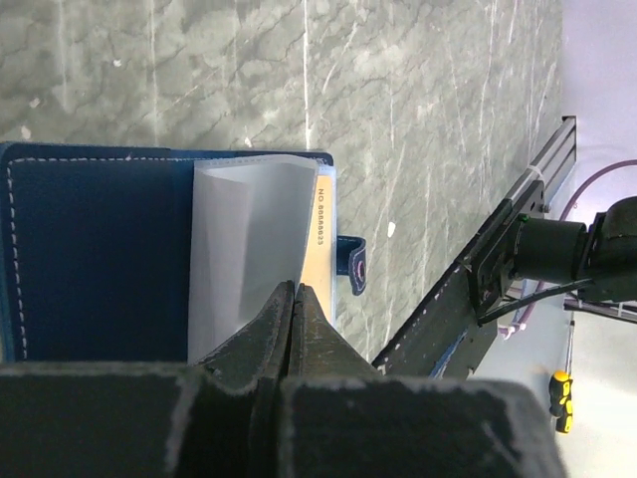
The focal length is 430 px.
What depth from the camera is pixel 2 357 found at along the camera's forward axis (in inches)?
4.86

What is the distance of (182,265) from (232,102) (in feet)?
0.22

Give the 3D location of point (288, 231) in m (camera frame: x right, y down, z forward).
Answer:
(-0.012, -0.003, 0.165)

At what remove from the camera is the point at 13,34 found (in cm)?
11.6

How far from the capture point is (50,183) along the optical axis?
4.72 inches

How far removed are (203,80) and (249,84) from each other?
0.073 feet

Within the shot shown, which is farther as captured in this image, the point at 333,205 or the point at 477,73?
the point at 477,73

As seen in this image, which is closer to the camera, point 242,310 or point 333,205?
point 242,310

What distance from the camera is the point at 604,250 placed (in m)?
0.35

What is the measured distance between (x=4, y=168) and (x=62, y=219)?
1.9cm

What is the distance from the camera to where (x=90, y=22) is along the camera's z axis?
130 millimetres

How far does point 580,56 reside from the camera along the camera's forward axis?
0.57 m

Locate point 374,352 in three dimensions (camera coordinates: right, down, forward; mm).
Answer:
(37, 73, 279)

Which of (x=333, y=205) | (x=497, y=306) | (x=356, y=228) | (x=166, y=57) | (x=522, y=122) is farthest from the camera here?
(x=522, y=122)

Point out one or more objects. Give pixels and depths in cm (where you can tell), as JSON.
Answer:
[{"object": "navy card holder", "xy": [94, 259], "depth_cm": 13.1}, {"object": "tan-orange credit card", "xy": [320, 250], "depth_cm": 19.5}, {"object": "clear pocket sleeve", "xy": [244, 240]}]

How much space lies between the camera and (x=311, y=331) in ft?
0.32

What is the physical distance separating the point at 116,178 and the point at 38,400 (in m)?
0.12

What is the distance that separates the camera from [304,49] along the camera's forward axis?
0.20 metres
